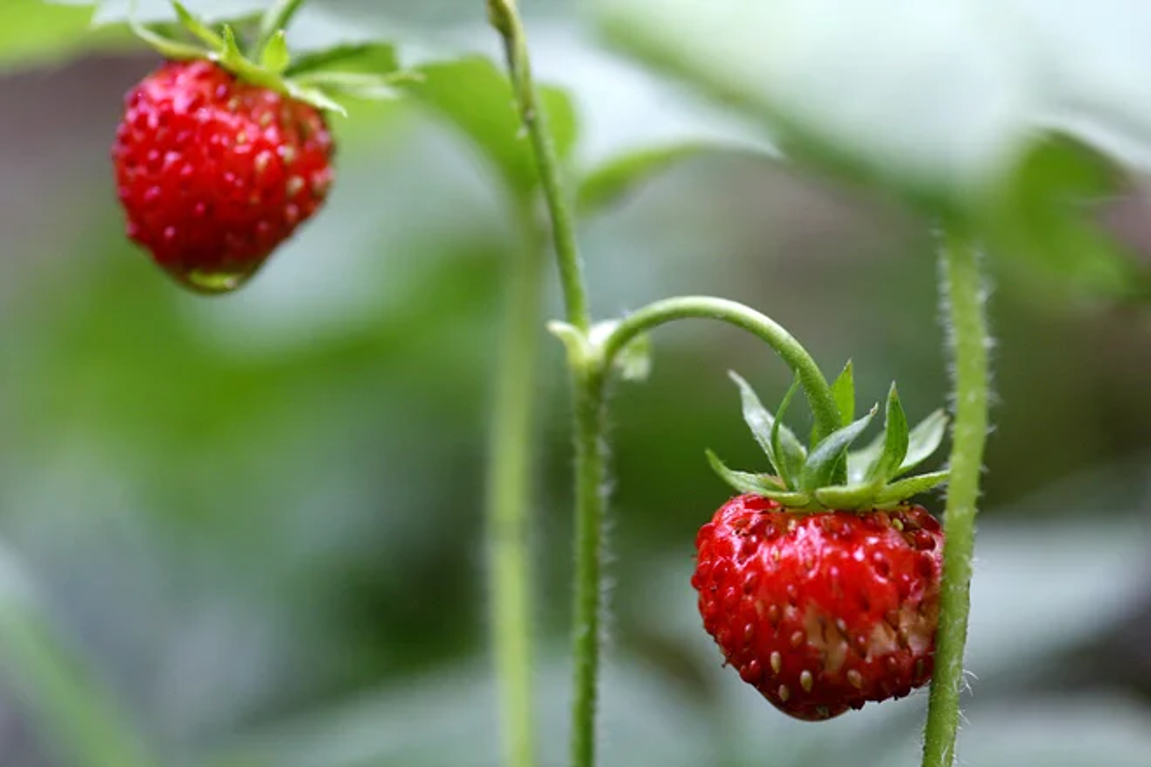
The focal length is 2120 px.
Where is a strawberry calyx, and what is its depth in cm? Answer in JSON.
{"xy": [836, 455], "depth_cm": 10.8}
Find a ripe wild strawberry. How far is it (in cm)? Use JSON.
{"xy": [827, 562], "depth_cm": 10.8}
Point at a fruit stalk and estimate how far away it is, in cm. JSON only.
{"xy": [740, 321], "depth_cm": 10.9}
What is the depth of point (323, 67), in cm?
12.9
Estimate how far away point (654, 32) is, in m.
0.09
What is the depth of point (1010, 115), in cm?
8.7
